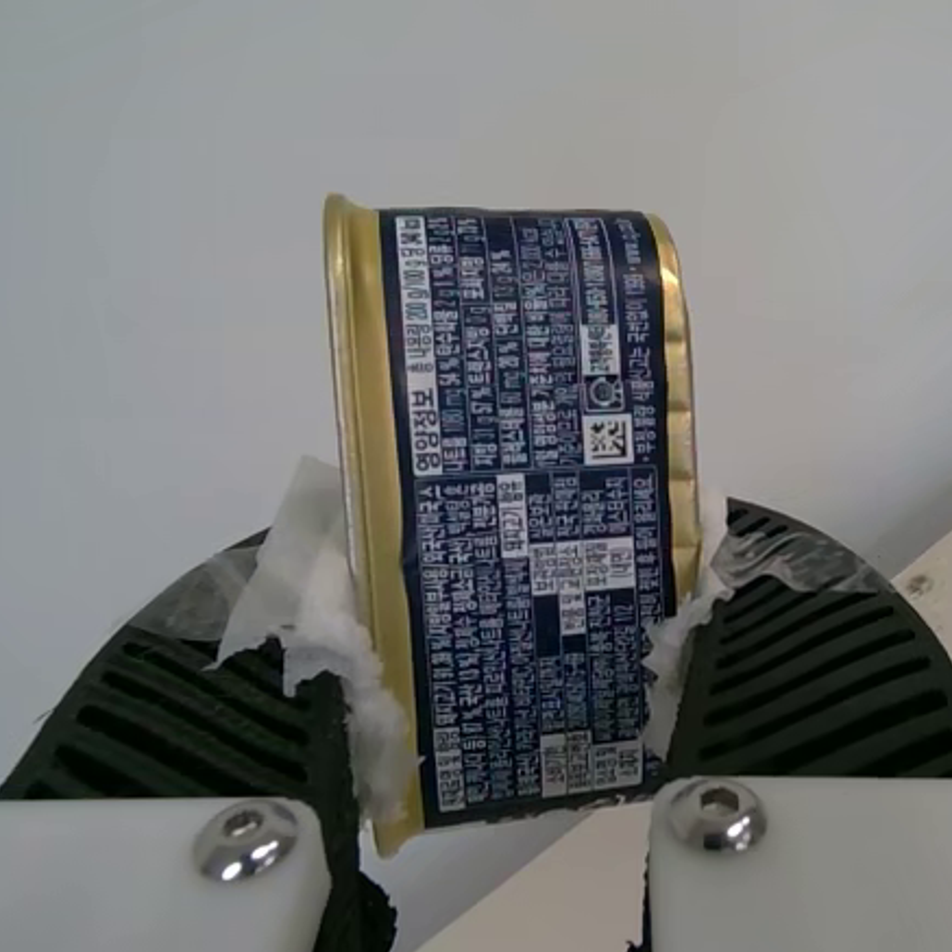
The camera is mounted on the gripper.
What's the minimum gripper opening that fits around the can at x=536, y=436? About 4.4 centimeters, judging by the image.
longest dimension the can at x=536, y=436 Somewhere around 7.6 centimeters.
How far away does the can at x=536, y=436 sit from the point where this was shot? It's about 10.5 centimeters away.
